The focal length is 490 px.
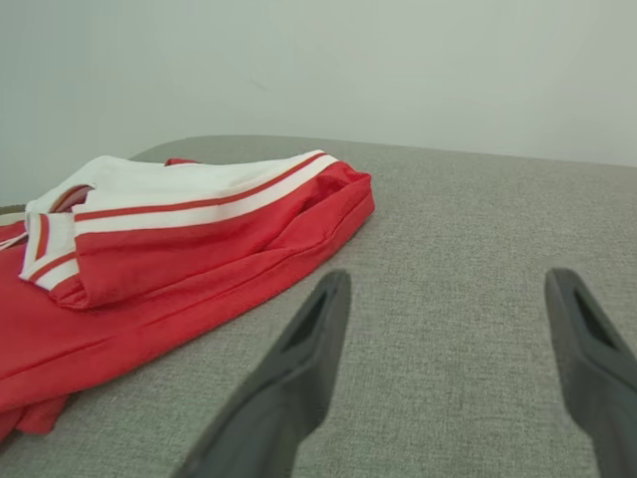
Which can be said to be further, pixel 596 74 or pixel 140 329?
pixel 596 74

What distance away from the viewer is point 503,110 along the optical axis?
0.567 metres

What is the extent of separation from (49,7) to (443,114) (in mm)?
491

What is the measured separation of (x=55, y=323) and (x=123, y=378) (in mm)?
35

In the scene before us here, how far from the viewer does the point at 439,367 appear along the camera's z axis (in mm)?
214

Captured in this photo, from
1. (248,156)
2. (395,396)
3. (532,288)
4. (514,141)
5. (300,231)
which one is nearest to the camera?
(395,396)

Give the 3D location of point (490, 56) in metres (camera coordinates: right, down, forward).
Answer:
(0.196, -0.214, 0.542)

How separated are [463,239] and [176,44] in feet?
1.609

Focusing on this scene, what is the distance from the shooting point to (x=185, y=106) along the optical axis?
2.220 feet

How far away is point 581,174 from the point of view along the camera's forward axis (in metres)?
0.377

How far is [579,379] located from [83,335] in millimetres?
208

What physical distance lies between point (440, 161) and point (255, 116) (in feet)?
1.036

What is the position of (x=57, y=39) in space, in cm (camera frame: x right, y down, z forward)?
(-31.6, -24.6, 67.8)

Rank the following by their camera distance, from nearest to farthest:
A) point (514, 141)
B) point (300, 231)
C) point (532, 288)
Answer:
point (532, 288)
point (300, 231)
point (514, 141)

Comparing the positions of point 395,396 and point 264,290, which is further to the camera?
point 264,290

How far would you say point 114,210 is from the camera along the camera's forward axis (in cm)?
24.8

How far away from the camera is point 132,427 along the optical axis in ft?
0.698

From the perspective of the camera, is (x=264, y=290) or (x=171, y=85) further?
(x=171, y=85)

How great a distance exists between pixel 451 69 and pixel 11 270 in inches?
18.84

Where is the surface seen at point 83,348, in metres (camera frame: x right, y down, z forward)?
(-0.094, 0.045, 0.224)

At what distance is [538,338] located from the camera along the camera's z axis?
0.715ft

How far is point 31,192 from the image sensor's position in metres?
0.803

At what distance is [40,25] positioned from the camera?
0.675 meters
